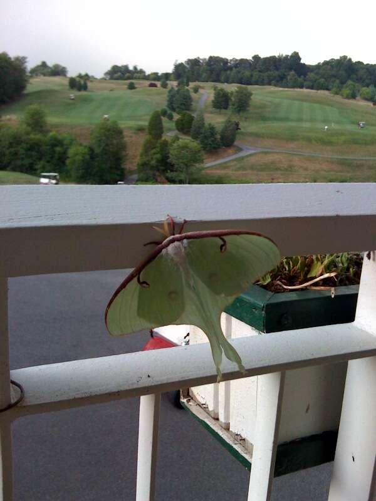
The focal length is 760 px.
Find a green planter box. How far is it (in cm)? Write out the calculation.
Pixel: (289, 319)
Endpoints: (292, 293), (306, 466)
Span in pixels = sqrt((306 - 292)**2 + (466 - 293)**2) = 174 px
Actual span ~ 27.0 cm
Distance from the camera = focal length * actual span / span in pixels = 760 * 27.0 / 174 = 117.9 cm
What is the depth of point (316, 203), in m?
0.82
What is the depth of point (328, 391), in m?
1.20
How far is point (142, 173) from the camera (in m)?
1.70
